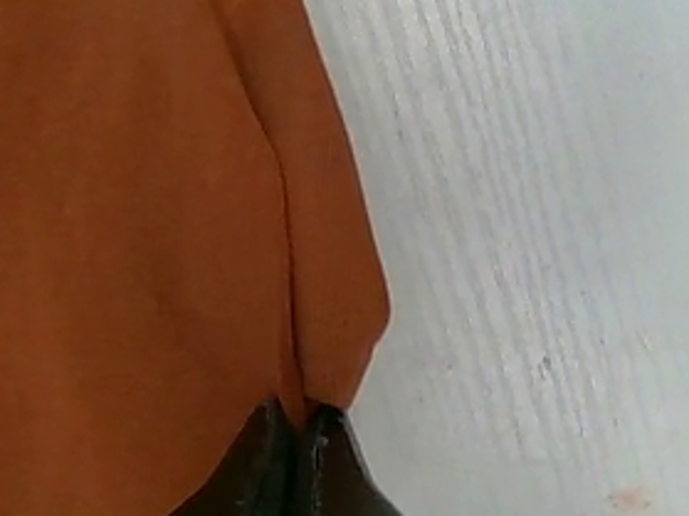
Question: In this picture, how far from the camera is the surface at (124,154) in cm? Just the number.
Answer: 17.0

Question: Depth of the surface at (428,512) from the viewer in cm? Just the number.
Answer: 19.6

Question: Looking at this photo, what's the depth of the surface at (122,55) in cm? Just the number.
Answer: 16.8

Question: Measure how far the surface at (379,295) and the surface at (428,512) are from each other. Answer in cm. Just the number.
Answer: 4.9

